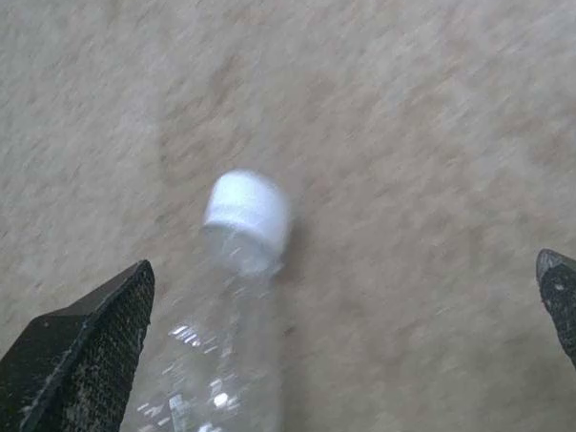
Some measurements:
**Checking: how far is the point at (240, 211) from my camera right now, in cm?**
Approximately 17.1 cm.

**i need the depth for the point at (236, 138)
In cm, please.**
Approximately 21.6 cm.

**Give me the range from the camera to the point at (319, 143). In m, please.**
Approximately 0.207 m.

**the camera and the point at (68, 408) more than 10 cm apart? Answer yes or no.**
No.

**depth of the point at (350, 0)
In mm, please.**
Approximately 221 mm.

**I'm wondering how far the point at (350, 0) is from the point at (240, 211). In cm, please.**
Approximately 10.0 cm.

